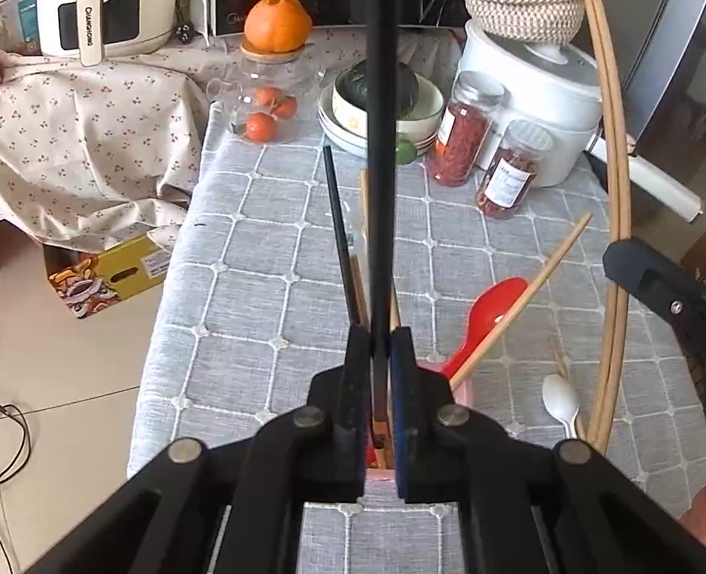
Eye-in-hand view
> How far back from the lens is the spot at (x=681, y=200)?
0.408 m
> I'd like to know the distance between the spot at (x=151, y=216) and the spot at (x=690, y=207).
0.839 m
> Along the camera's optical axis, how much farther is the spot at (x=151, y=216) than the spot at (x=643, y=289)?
0.473 m
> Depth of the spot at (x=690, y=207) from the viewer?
0.404 m
